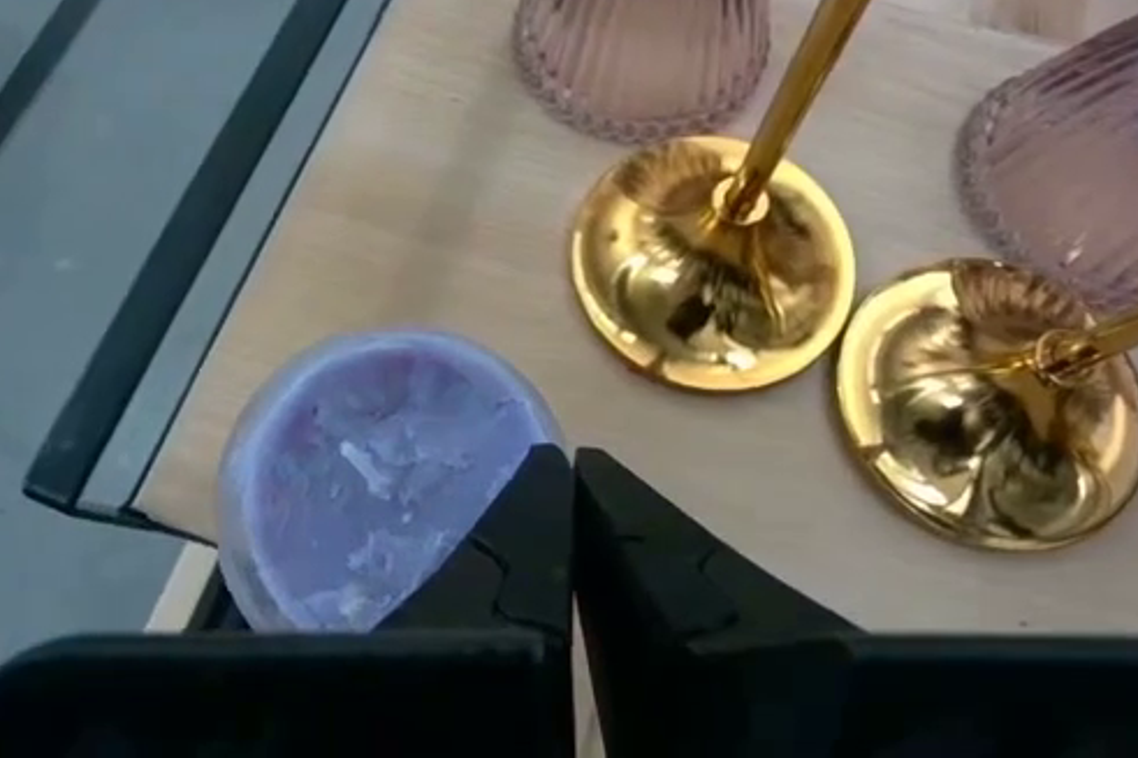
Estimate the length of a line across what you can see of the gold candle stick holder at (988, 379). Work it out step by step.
True size ≈ 6.3 cm
Edge pixels: (1029, 548), (1039, 277)
Size in pixels = √((1039 − 1029)² + (548 − 277)²) = 271 px
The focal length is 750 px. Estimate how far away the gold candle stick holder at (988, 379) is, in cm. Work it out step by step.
Distance from the camera = focal length × true size ÷ size in pixels = 750 × 6.3 ÷ 271 = 17.4 cm
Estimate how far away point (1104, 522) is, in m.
0.16
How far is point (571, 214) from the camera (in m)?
0.19
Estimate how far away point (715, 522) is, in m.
0.16
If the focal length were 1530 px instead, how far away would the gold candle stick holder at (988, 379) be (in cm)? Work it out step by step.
Distance from the camera = focal length × true size ÷ size in pixels = 1530 × 6.3 ÷ 271 = 35.6 cm
